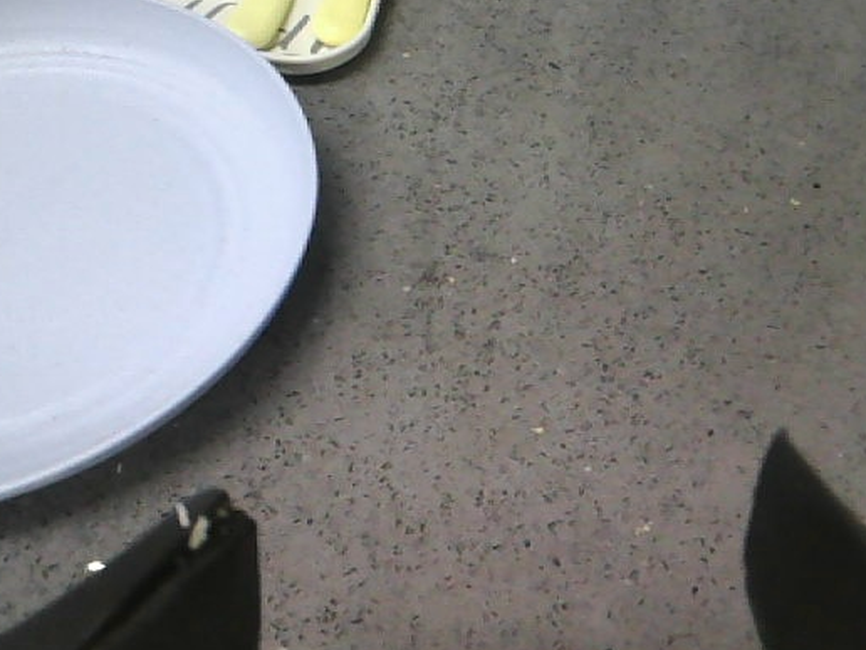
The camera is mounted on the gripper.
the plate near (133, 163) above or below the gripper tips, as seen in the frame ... above
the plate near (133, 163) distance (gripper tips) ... 26.6 cm
